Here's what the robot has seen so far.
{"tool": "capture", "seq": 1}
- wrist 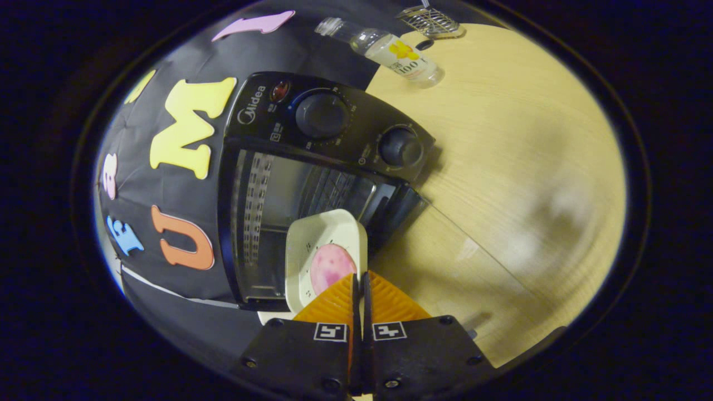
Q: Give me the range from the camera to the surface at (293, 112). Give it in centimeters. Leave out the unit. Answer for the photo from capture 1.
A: 9.4
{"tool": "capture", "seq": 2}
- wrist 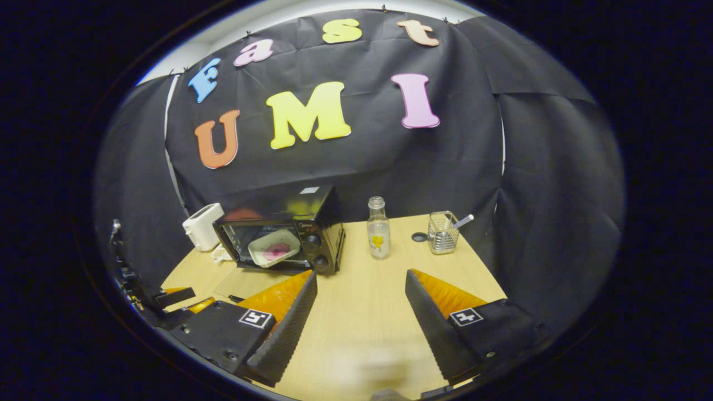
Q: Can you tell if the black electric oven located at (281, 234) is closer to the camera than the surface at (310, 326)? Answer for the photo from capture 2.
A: No
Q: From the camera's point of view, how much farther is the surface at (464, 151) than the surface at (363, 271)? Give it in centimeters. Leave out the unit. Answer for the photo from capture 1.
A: 2.5
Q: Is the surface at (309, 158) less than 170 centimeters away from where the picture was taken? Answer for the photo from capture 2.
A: Yes
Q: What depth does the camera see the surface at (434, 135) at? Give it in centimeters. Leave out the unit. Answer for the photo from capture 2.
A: 62.3
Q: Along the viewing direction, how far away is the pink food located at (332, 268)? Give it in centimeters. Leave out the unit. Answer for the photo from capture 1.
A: 16.7
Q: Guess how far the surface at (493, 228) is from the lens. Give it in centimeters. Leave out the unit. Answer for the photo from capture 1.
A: 12.5
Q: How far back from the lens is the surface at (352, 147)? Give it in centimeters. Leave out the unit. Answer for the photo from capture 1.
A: 12.8
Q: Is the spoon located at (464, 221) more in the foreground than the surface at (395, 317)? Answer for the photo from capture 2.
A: No
